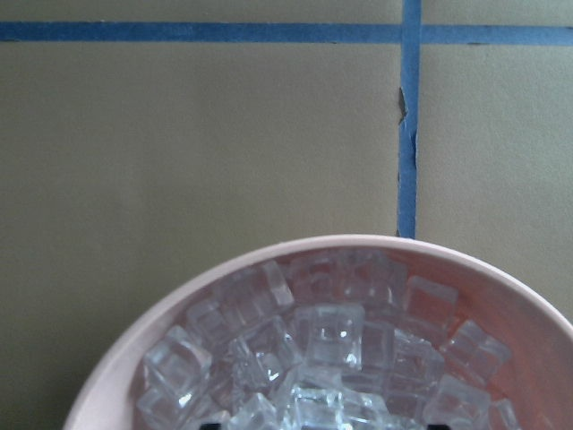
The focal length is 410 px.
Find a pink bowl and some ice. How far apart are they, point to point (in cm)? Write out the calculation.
Pink bowl: pixel (535, 378), depth ~ 17.5 cm
Ice: pixel (474, 356), depth ~ 18.4 cm
Gap in the image plane ~ 2.3 cm
Depth gap = 18.4 - 17.5 = 0.9 cm
Straight-line distance = sqrt(gap in the image plane**2 + depth gap**2) = sqrt(2.3**2 + 0.9**2) = 2.5 cm
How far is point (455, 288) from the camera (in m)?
0.176
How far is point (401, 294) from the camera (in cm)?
17.1
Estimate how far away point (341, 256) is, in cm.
16.7
